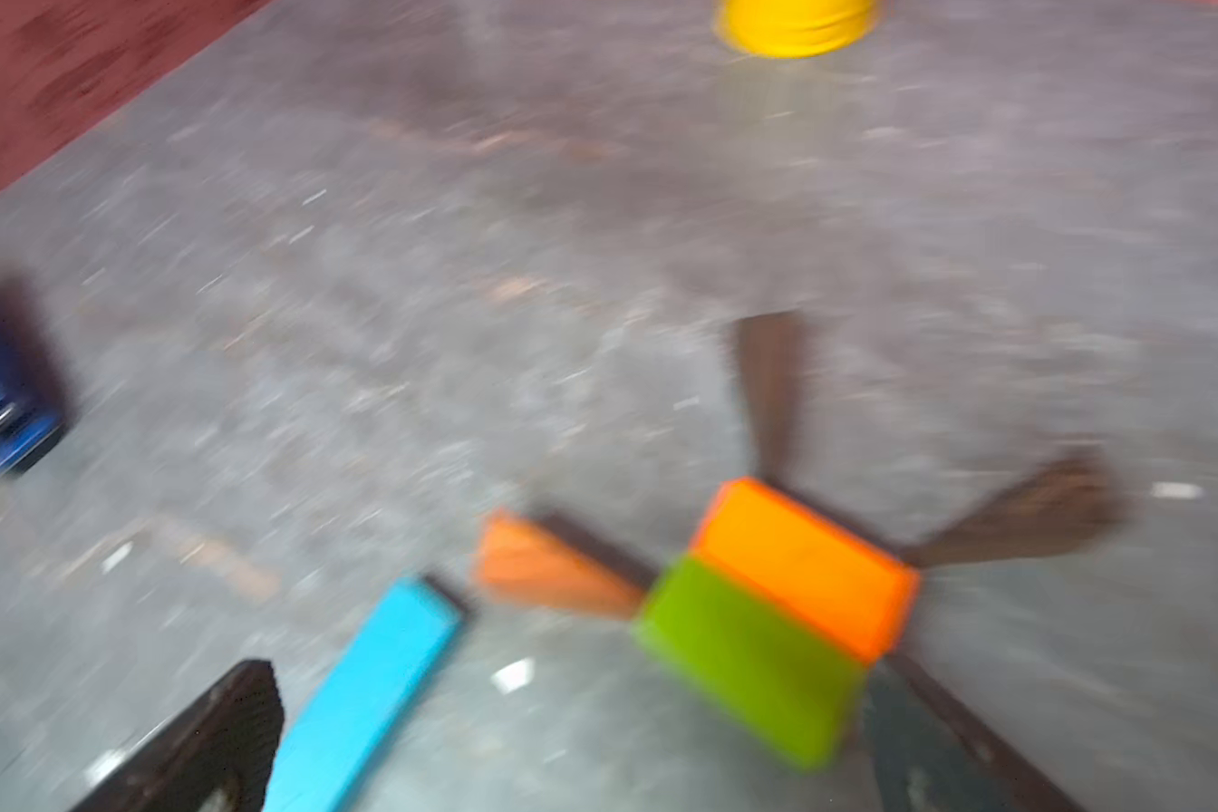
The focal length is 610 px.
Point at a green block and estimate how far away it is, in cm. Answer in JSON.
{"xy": [762, 665], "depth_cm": 18.3}
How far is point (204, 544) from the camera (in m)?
0.271
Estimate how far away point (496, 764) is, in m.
0.207
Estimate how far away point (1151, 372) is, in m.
0.236
